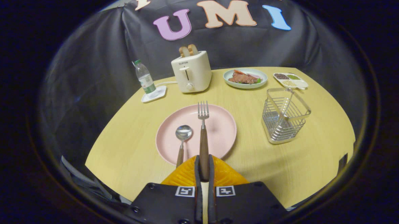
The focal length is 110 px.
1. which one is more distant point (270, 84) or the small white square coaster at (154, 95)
The small white square coaster at (154, 95).
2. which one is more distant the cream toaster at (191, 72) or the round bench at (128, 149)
The cream toaster.
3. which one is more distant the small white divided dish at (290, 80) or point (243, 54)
Point (243, 54).
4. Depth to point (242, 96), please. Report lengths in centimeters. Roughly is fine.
Approximately 39 cm.
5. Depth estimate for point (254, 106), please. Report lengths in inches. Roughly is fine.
Approximately 13 in.
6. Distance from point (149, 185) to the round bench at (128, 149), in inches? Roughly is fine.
Approximately 12 in.
